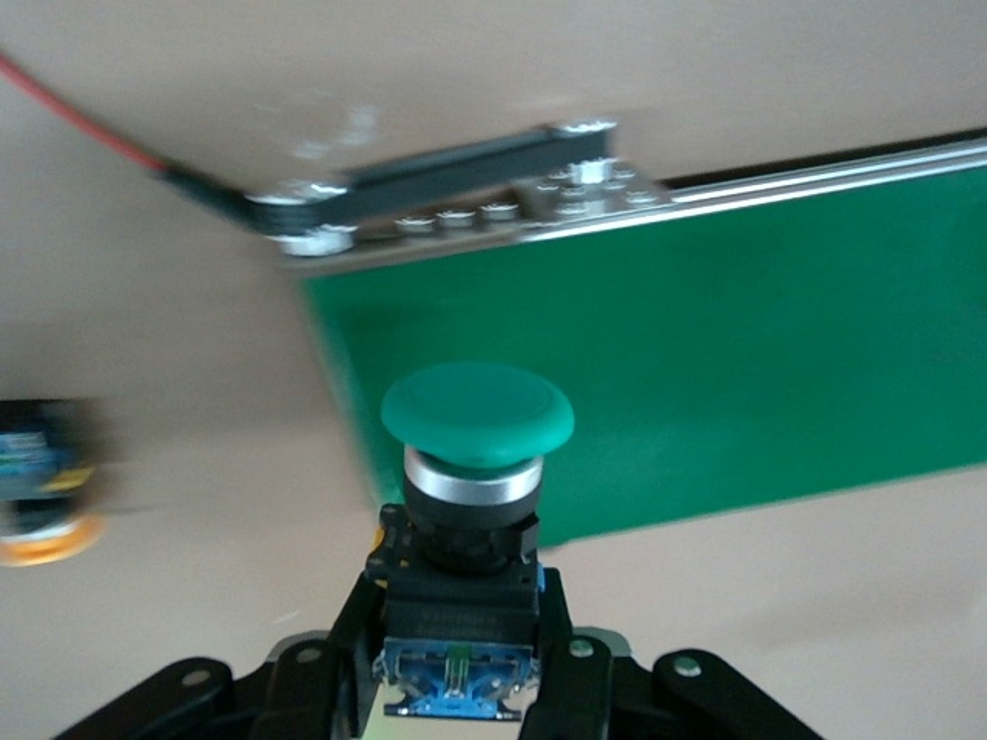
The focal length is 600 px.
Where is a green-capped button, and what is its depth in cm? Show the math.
Position in the image: (471, 415)
Edges: (383, 415), (572, 415)
Size in the image = 572 - 383 = 189 px
Real size ≈ 4.2 cm
Depth = focal length × real size / size in the image = 600 × 4.2 / 189 = 13.3 cm
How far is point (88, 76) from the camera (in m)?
0.220
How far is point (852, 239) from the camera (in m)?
0.213
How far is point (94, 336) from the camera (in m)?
0.275
